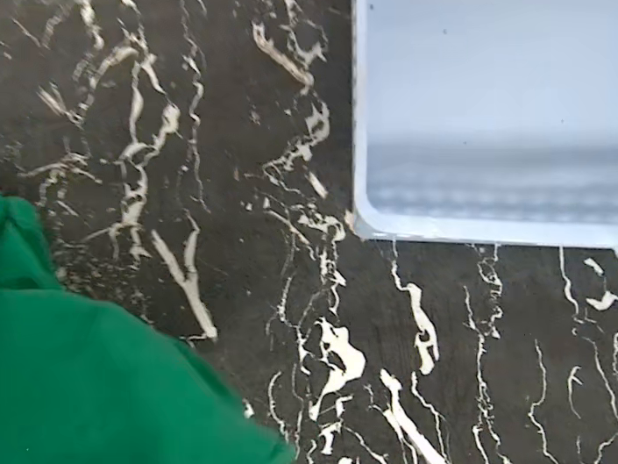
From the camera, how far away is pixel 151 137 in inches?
16.29

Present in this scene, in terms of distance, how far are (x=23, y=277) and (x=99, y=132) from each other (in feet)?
0.376

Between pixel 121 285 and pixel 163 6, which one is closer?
pixel 121 285

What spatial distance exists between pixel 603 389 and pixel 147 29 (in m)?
0.375

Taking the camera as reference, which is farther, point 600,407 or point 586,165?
point 586,165

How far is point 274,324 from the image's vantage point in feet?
1.285

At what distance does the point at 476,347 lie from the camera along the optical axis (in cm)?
39.7

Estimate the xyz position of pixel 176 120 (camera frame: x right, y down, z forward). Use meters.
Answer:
(-0.099, -0.076, 0.417)

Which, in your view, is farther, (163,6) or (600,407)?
(163,6)

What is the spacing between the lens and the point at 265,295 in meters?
0.395

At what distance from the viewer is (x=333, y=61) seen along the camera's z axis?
0.432m

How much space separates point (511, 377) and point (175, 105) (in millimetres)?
275

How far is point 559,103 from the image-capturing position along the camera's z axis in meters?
0.430

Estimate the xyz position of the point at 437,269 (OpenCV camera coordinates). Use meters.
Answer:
(0.077, 0.022, 0.406)

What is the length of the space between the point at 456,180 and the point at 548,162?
0.193 ft

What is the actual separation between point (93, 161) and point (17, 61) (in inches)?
4.12

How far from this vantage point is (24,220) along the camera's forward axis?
1.257ft

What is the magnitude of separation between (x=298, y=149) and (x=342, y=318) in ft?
0.366

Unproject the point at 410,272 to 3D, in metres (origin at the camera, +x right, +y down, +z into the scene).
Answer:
(0.060, 0.024, 0.404)

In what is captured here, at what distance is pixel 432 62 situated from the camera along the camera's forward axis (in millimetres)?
432

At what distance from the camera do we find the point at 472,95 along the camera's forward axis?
0.429 metres
